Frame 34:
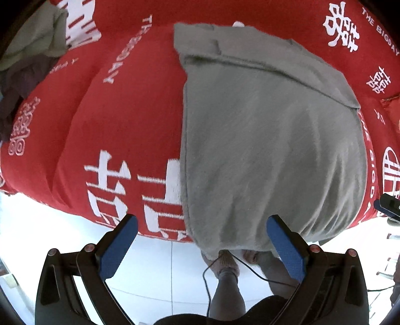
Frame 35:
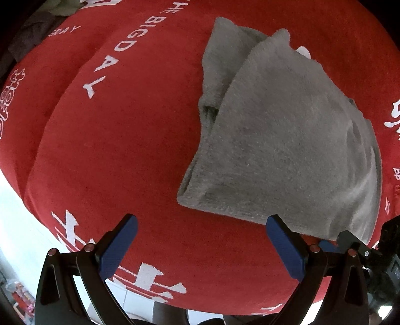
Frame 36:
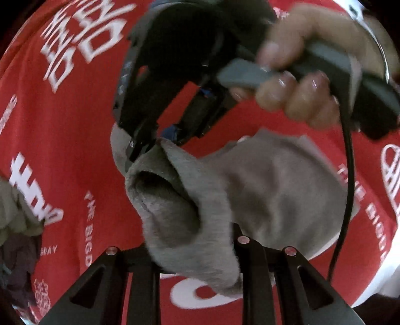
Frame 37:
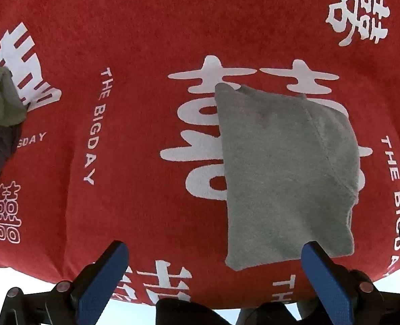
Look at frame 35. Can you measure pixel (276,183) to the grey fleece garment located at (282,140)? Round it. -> Approximately 5 centimetres.
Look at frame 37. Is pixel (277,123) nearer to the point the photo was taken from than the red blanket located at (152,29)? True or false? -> true
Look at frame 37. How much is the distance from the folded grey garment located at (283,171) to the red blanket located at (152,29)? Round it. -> ~36 centimetres
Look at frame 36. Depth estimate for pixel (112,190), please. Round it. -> 34 centimetres or so.
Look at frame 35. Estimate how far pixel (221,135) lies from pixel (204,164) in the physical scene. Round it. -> 3 centimetres or so.
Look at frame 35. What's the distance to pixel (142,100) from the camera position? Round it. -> I'd say 14 centimetres.
